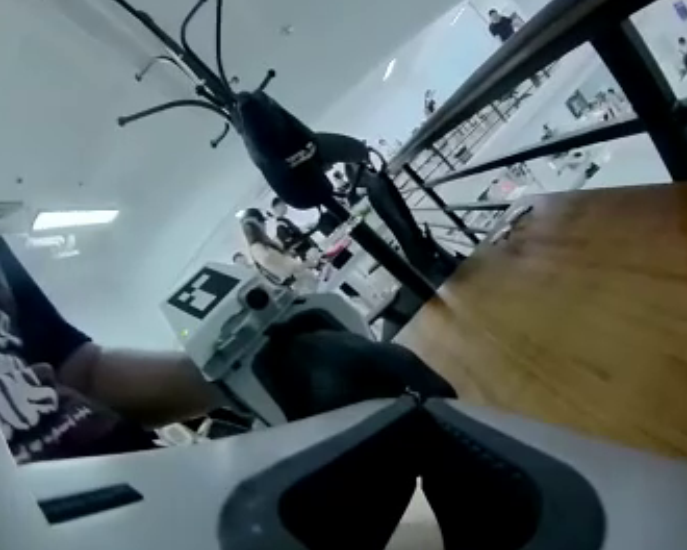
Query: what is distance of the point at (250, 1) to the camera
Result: 279.3 centimeters
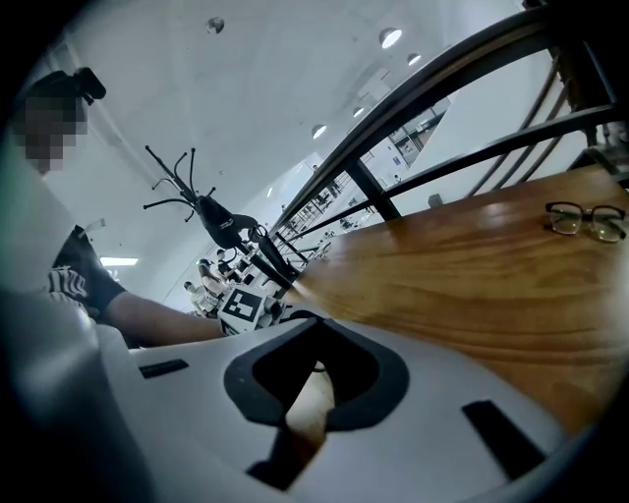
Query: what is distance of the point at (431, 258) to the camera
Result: 24.1 centimeters
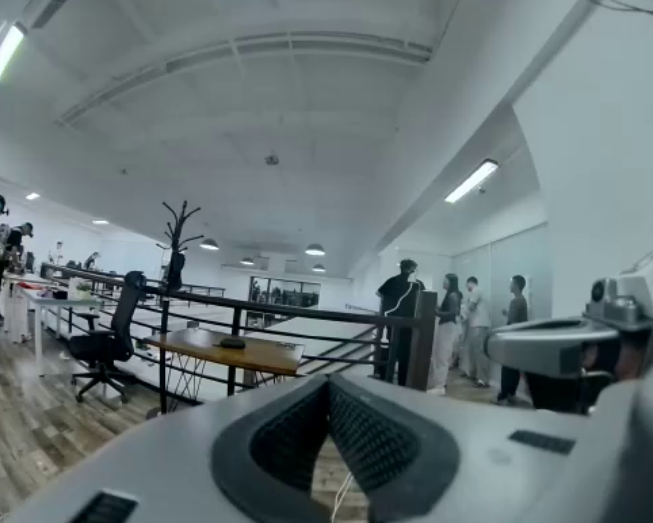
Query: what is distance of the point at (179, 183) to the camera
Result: 419.3 centimeters
